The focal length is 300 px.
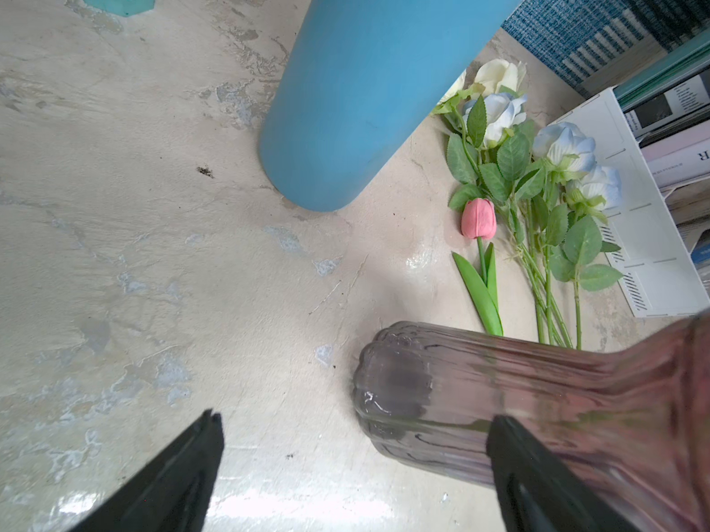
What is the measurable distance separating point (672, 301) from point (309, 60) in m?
0.58

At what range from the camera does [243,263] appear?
0.775 feet

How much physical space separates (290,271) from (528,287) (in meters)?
0.30

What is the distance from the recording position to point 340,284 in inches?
10.55

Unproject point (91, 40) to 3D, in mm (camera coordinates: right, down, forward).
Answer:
(-192, -155, 220)

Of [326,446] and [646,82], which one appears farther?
[646,82]

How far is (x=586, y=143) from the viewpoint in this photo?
1.280ft

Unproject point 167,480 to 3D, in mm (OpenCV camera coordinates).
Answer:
(-43, 46, 71)

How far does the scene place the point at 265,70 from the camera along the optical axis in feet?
0.91

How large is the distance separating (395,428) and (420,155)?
26.5 cm

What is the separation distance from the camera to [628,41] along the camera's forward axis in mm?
501

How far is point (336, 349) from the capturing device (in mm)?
255

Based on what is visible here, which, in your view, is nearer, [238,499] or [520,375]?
[520,375]

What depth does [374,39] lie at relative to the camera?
0.420 ft

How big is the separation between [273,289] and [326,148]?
112mm

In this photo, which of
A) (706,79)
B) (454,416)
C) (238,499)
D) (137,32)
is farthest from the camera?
(706,79)

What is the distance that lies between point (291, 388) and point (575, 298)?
0.37 m

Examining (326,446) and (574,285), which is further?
(574,285)

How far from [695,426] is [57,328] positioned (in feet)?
0.94

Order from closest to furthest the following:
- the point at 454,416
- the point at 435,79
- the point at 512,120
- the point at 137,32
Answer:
the point at 435,79 → the point at 454,416 → the point at 137,32 → the point at 512,120

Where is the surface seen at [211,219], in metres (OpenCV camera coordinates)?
(-0.109, -0.034, 0.233)

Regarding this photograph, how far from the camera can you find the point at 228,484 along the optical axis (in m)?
0.20

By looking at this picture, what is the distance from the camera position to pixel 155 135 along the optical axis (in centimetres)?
22.7
